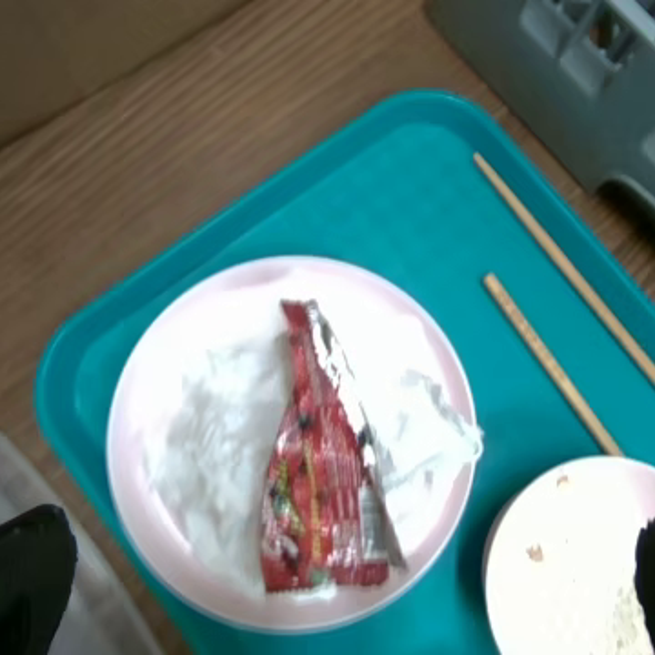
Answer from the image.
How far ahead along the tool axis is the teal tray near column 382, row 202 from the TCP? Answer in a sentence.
That'd be 10.9 inches.
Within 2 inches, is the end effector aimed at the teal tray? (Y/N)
Y
